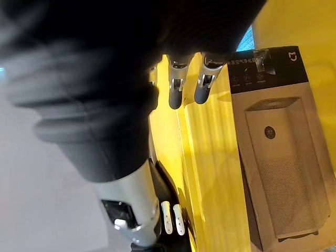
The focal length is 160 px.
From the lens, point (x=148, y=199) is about 11 centimeters away.
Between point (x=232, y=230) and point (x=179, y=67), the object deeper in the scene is point (x=232, y=230).
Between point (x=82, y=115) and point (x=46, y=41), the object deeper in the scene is point (x=82, y=115).
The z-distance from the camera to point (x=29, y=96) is 6 centimeters.
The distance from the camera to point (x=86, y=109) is 6 centimeters.
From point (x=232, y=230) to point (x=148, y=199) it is 12 centimeters.
